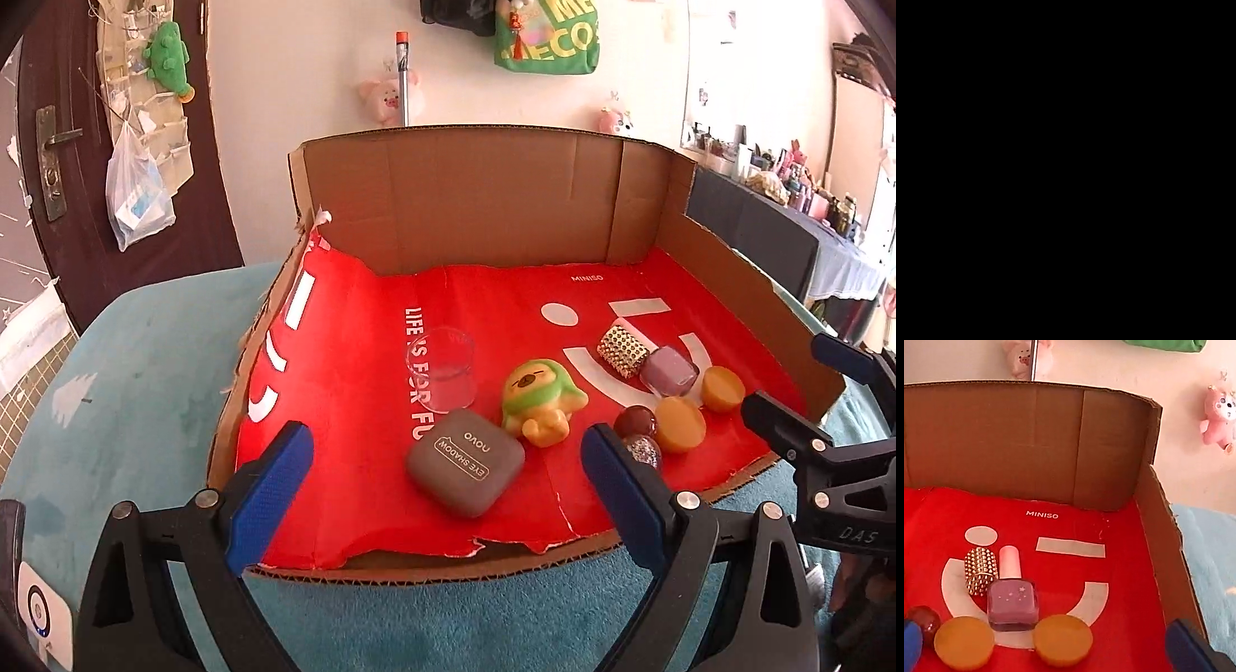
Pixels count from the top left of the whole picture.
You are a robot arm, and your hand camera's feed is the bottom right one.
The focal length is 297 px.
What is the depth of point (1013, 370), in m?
0.965
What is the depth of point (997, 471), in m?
0.332
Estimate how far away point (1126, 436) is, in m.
0.284
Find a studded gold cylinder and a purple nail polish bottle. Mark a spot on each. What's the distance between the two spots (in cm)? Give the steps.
Studded gold cylinder: at (981, 570), depth ≈ 21.4 cm
Purple nail polish bottle: at (1013, 599), depth ≈ 19.6 cm
Gap in the image plane ≈ 3.0 cm
Depth gap = 21.4 − 19.6 = 1.8 cm
Total distance = √(gap in the image plane² + depth gap²) = √(3.0² + 1.8²) = 3.5 cm
